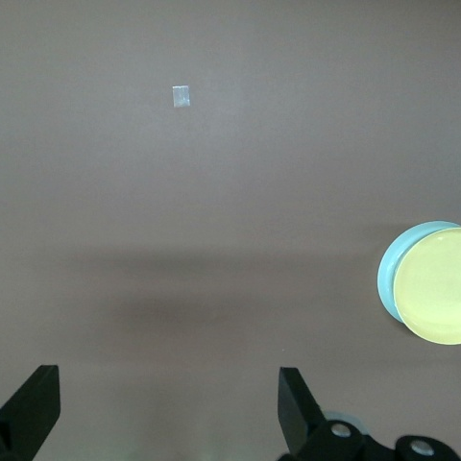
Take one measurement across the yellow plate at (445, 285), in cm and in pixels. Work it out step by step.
Real size ≈ 18.5 cm
Edge pixels: (445, 230), (445, 343)
Size in the image = 343 − 230 = 113 px
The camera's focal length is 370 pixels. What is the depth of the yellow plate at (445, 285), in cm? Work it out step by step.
Depth = focal length × real size ÷ size in the image = 370 × 18.5 ÷ 113 = 60.6 cm
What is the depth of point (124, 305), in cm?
61.0
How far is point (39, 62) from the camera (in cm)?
54.7
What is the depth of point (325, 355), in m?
0.625
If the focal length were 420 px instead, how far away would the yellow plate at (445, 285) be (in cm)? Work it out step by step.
Depth = focal length × real size ÷ size in the image = 420 × 18.5 ÷ 113 = 68.8 cm
